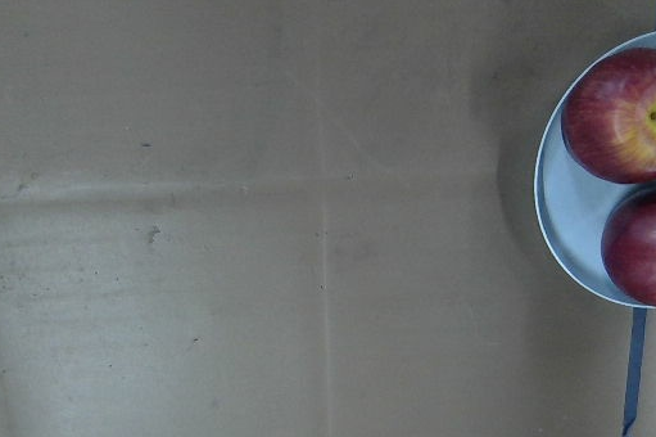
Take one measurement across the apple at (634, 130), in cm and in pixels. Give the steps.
Actual span ~ 7.7 cm
Endpoints: (634, 48), (634, 183)
Span in the image = 183 - 48 = 135 px
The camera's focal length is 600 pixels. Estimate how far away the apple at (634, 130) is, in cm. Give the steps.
Depth = focal length * actual span / span in the image = 600 * 7.7 / 135 = 34.2 cm
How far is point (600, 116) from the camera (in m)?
0.34
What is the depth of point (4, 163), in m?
0.40
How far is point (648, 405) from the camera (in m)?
0.45
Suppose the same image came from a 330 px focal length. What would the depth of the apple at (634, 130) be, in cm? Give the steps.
Depth = focal length * actual span / span in the image = 330 * 7.7 / 135 = 18.8 cm
